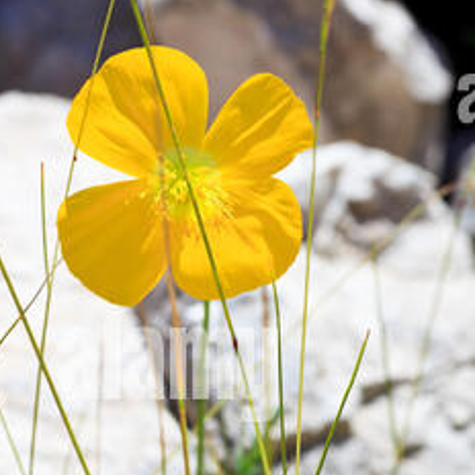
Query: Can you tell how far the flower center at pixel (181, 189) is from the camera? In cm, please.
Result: Around 26.7 centimetres.
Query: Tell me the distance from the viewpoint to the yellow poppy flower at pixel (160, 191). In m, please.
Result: 0.266 metres.
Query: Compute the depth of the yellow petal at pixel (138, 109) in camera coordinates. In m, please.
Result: Close to 0.264 metres.
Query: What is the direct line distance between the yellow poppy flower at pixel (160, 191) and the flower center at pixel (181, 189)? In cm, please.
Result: I get 0.4 centimetres.
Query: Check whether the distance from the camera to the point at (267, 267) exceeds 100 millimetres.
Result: yes
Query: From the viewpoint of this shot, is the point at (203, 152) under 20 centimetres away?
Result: no
